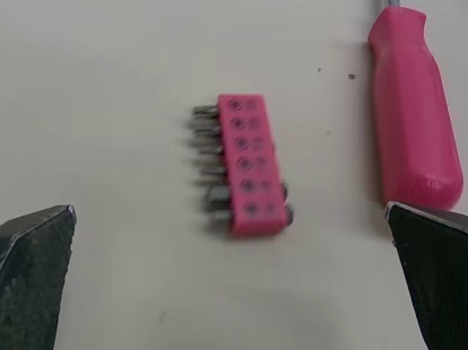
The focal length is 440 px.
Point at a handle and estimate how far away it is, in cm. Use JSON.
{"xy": [416, 143], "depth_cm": 14.1}
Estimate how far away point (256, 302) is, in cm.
12.3
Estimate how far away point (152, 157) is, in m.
0.143
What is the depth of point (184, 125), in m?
0.150
